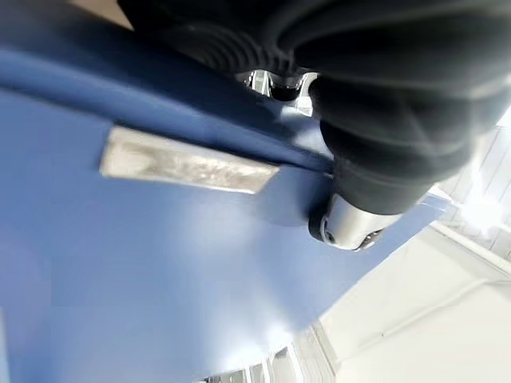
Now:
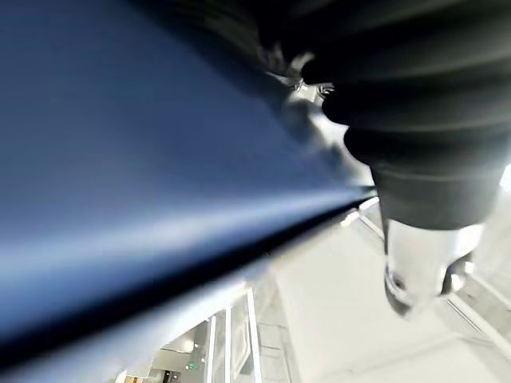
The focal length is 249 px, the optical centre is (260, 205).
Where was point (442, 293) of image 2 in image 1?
on the gripper
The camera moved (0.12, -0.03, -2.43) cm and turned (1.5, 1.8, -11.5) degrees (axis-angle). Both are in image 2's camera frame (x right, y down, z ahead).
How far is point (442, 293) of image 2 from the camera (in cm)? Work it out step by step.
Same point in image 1: it moves with the camera, so can't triangulate
Estimated depth: about 11.3 cm
